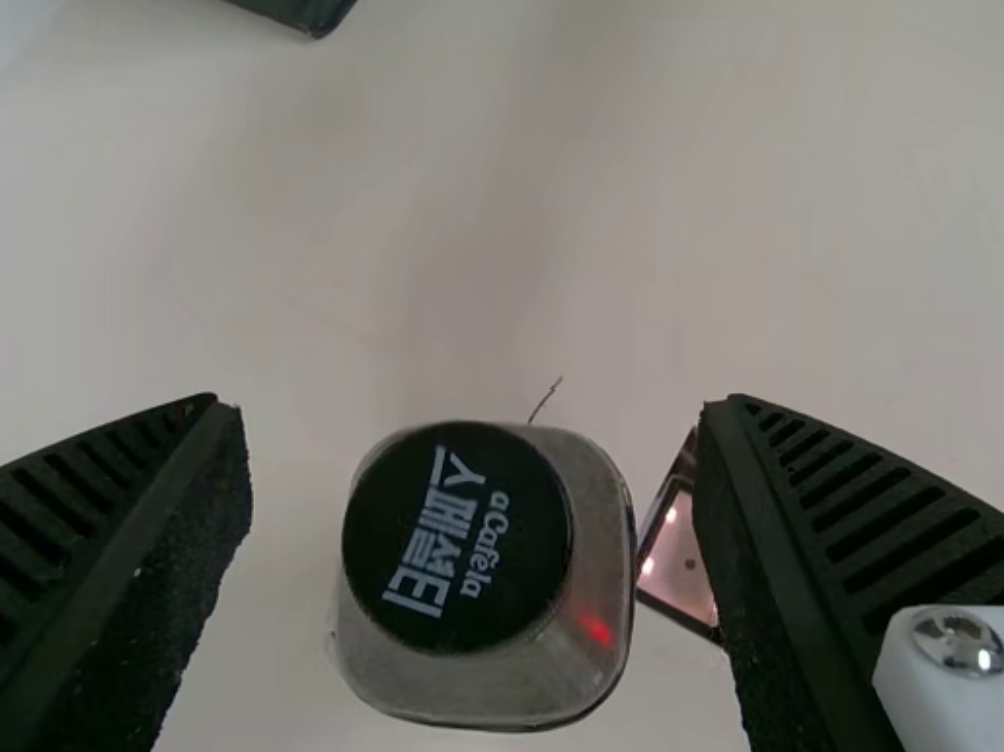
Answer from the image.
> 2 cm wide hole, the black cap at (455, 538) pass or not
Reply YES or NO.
NO
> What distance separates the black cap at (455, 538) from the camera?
0.126 m, roughly.
